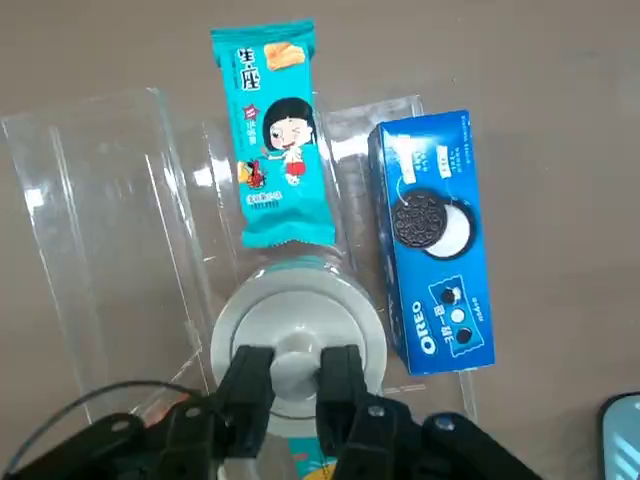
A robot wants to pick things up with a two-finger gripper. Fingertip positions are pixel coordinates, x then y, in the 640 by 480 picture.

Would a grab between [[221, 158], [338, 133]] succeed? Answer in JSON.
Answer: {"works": true}

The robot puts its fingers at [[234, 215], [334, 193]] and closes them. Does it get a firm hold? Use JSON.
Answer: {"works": true}

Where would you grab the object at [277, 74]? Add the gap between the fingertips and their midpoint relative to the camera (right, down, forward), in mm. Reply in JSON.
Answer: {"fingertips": [[223, 150], [335, 140]], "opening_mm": 69, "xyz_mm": [-26, -61, 238]}

